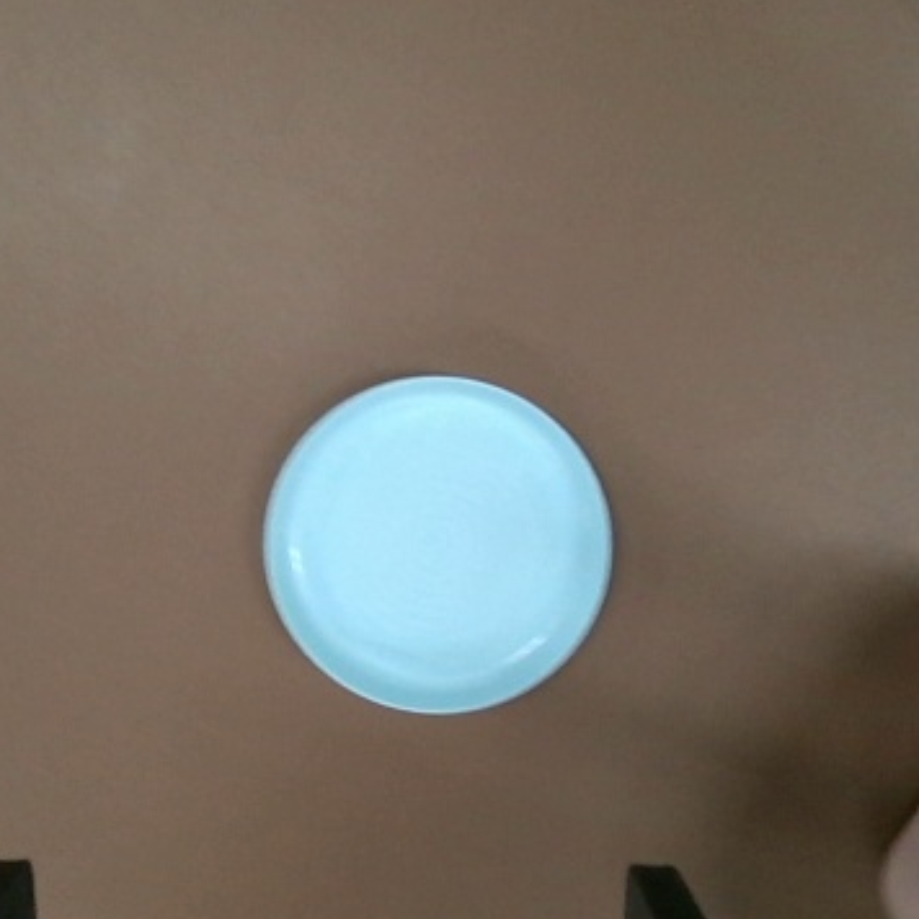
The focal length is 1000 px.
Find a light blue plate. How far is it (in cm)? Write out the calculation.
Position in the image: (440, 533)
Edge pixels: (267, 544), (610, 544)
Span in the image = 610 - 267 = 343 px
True span: about 18.7 cm
Distance from the camera = focal length * true span / span in the image = 1000 * 18.7 / 343 = 54.5 cm
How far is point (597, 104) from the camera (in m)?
0.520
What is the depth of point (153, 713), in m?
0.586
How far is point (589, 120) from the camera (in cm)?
52.2
